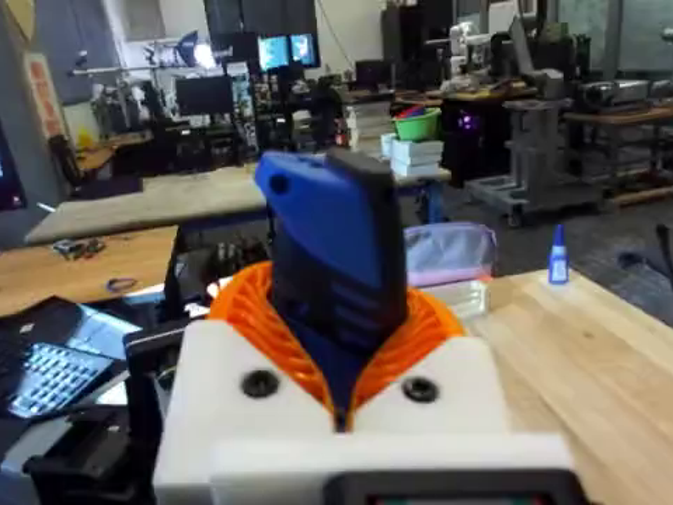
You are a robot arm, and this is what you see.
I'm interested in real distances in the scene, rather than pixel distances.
Query: So how far is the spot at pixel (581,156) from the spot at pixel (518,86)?
Result: Roughly 0.98 m.
Query: At what distance from the camera does the spot at pixel (670,194) appear?
Result: Roughly 4.33 m.
Query: What depth does the camera see the spot at pixel (518,86) at?
Result: Roughly 4.63 m.
Query: Okay, the spot at pixel (474,97) versus the spot at pixel (297,119): which one's closer to the camera?
Result: The spot at pixel (474,97).
Query: In this picture, how far from the camera is the spot at pixel (292,72)?
Result: Roughly 5.87 m.
Query: Distance of the spot at pixel (292,72) relative to the spot at pixel (474,97)?
Result: Roughly 2.22 m.
Query: Report the depth value at the spot at pixel (581,156).
Result: Roughly 4.96 m.
Query: Find the distance between the spot at pixel (568,378) and the spot at pixel (297,119).
Result: Roughly 5.06 m.
